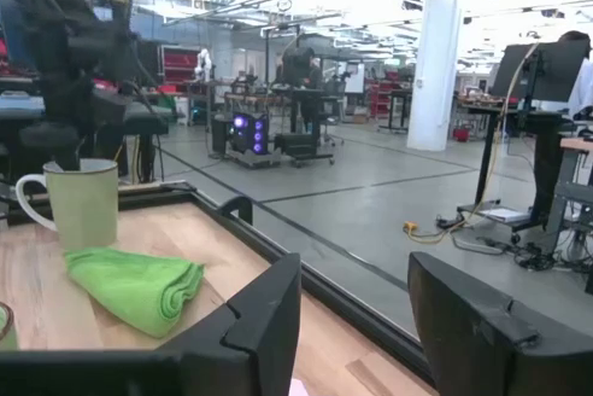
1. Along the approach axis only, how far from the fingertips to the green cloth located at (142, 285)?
The green cloth located at (142, 285): 26.6 centimetres.
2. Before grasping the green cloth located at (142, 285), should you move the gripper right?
No.
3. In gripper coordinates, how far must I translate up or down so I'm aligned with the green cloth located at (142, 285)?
Shift 18.1 centimetres down.
